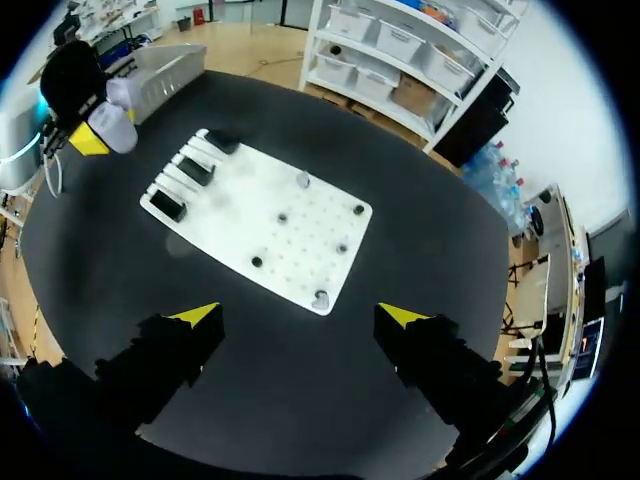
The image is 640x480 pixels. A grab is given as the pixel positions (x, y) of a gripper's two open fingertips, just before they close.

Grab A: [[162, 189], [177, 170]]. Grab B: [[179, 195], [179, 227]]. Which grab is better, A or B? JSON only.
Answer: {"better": "B", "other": "misses"}

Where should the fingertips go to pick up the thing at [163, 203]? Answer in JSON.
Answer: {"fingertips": [[163, 224], [181, 196]]}

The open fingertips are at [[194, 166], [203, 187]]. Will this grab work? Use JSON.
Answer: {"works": false, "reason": "finger_hits_object"}

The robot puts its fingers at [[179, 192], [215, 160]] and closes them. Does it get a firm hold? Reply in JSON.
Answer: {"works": true}

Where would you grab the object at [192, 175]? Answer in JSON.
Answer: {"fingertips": [[189, 188], [207, 165]]}

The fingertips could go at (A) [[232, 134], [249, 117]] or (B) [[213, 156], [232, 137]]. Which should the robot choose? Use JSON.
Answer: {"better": "B", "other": "misses"}

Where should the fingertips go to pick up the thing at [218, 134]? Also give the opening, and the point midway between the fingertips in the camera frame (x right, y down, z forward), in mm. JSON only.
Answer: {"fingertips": [[214, 163], [231, 131]], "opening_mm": 65, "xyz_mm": [-122, -127, 273]}

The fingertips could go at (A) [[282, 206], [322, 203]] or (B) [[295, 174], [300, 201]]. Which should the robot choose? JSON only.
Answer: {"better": "B", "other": "misses"}

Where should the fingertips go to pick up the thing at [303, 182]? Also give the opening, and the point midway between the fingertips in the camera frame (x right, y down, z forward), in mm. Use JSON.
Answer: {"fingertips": [[286, 183], [314, 190]], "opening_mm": 37, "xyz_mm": [-8, -59, 266]}

